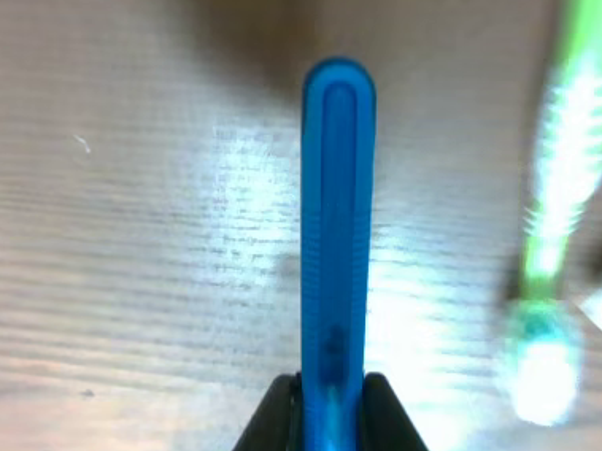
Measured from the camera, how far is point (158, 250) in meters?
0.17

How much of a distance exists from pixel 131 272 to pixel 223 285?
0.101 ft

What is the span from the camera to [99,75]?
14.5cm

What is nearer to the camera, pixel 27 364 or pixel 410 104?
pixel 410 104

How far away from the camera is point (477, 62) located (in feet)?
0.47

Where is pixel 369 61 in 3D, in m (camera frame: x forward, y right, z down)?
(0.142, 0.019, -0.046)

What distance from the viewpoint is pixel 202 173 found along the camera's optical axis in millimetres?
158

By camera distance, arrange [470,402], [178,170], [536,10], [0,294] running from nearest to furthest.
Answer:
[536,10] < [178,170] < [0,294] < [470,402]

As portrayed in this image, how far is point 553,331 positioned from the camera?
167mm

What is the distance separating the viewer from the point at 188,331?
18.6cm

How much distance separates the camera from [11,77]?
0.14m

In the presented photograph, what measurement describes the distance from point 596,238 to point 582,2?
7.6cm

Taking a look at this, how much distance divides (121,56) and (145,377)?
11.7 cm

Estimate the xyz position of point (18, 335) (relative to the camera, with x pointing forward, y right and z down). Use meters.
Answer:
(0.188, -0.101, 0.040)

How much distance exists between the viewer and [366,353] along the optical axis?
0.19 meters

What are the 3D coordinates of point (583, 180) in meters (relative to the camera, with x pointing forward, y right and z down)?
(0.157, 0.088, -0.014)

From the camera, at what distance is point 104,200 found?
0.533 feet

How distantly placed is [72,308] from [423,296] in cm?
12.2

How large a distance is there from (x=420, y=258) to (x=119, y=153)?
100 millimetres

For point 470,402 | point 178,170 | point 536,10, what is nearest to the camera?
point 536,10

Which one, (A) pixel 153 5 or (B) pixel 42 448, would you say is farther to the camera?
(B) pixel 42 448

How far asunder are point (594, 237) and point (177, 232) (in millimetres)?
137
